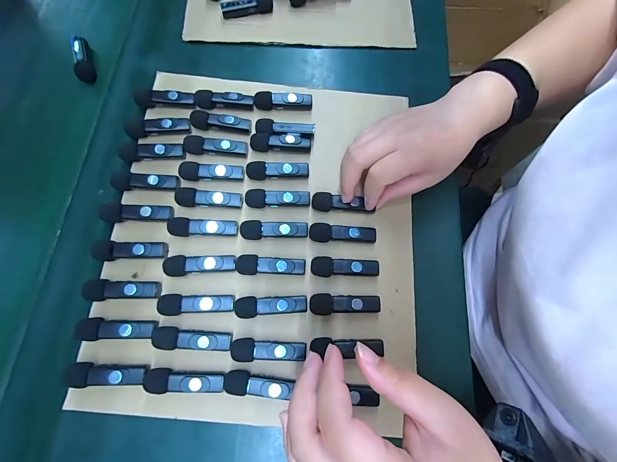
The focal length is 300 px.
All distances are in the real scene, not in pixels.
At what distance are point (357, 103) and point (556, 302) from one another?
272 millimetres

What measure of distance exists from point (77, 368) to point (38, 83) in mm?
346

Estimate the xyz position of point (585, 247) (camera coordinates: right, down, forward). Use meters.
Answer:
(0.189, 0.012, 0.204)

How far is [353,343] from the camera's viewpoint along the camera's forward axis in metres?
0.264

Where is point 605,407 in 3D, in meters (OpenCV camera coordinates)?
(0.175, 0.104, 0.176)

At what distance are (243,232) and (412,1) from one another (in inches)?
15.11

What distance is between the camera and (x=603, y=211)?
0.648ft

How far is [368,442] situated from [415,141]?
0.713 feet

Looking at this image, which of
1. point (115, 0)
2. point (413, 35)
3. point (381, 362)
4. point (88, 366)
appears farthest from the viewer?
point (115, 0)

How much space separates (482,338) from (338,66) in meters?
0.357

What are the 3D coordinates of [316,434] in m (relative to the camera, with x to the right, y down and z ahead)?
(0.004, 0.105, 0.155)

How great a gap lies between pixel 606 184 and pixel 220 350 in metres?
0.311

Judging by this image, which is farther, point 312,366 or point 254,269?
point 254,269

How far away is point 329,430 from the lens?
0.143m

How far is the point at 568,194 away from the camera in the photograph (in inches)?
8.71

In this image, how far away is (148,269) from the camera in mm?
285

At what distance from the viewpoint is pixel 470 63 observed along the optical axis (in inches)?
33.85

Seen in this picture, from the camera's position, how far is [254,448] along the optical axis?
25.0cm

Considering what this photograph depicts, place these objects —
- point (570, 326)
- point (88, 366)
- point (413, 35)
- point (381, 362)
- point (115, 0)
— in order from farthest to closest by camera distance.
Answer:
point (115, 0)
point (413, 35)
point (88, 366)
point (570, 326)
point (381, 362)

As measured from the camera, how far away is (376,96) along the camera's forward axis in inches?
14.05

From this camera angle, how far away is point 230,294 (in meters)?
0.279

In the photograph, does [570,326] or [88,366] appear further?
[88,366]
